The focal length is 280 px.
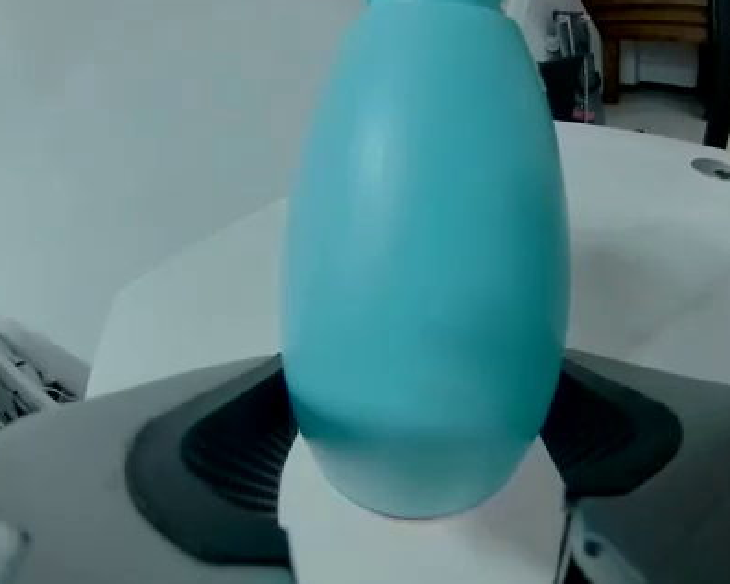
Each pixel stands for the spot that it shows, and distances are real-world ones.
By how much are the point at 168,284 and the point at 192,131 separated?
77.1cm

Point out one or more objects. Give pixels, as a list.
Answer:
- spray bottle (428, 223)

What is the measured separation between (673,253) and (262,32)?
47.75 inches

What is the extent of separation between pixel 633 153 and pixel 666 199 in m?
0.121

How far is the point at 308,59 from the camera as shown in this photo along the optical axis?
0.818m

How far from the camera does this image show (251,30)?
68.0cm

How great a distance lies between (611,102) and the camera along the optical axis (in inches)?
73.34

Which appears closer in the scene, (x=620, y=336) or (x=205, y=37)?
(x=620, y=336)

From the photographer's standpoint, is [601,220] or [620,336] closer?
[620,336]

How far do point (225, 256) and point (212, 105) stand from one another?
79.5 centimetres

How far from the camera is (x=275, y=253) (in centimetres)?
33.3

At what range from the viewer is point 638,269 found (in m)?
0.141

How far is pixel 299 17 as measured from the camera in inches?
27.87

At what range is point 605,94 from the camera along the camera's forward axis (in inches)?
73.32

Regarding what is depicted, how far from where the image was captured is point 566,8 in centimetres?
111.9

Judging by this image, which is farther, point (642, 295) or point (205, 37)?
point (205, 37)

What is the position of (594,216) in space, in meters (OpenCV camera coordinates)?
(0.203, -0.058, 0.189)

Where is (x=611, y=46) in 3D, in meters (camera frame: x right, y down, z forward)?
(2.603, -2.516, 1.463)
